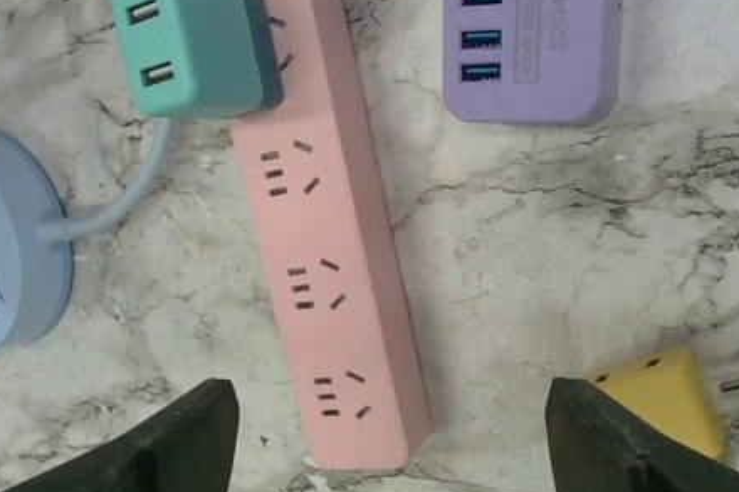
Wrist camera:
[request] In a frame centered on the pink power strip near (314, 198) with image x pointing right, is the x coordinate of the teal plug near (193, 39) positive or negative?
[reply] negative
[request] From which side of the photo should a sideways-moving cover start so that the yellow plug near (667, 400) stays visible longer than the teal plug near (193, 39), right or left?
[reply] left
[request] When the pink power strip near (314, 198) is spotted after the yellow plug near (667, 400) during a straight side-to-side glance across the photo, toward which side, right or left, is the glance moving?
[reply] left
